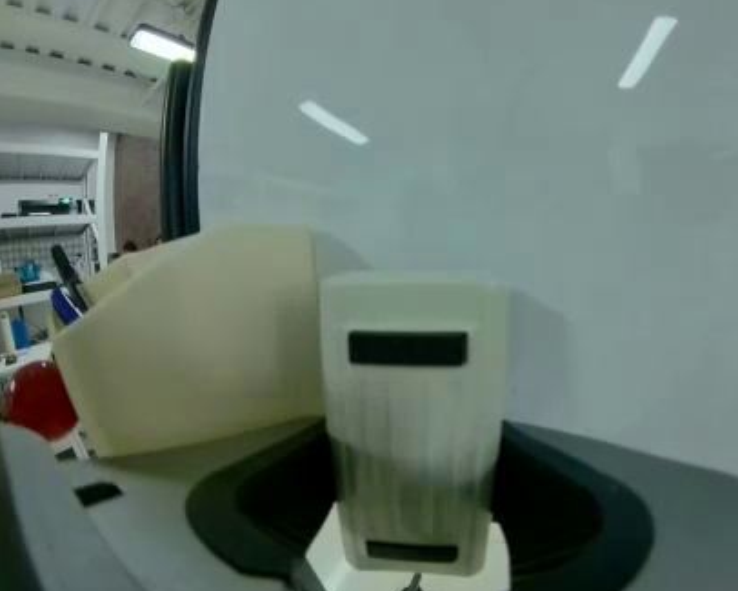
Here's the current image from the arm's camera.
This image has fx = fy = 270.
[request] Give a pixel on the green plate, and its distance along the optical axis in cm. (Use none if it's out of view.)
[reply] none
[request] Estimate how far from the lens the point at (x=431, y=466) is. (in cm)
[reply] 7.2cm
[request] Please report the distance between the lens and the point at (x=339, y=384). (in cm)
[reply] 7.6cm
